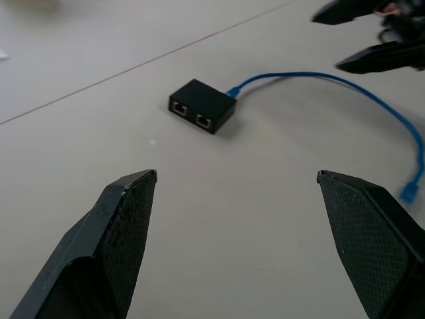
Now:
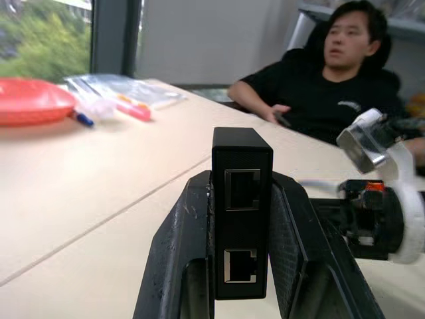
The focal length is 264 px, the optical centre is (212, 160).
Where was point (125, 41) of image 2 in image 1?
out of view
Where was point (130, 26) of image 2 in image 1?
out of view
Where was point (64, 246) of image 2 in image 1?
[163, 57]
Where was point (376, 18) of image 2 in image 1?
out of view
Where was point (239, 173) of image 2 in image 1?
moved
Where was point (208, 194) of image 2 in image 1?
on the gripper
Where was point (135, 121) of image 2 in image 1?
out of view
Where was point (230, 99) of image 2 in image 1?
out of view
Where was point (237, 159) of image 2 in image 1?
moved
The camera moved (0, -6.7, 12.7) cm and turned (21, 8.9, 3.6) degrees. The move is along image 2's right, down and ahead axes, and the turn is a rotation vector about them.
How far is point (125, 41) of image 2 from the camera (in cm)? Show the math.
In image 1: out of view, so can't triangulate
Depth ≈ 80.7 cm
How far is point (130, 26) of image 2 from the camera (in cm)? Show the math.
In image 1: out of view, so can't triangulate
Depth ≈ 78.5 cm
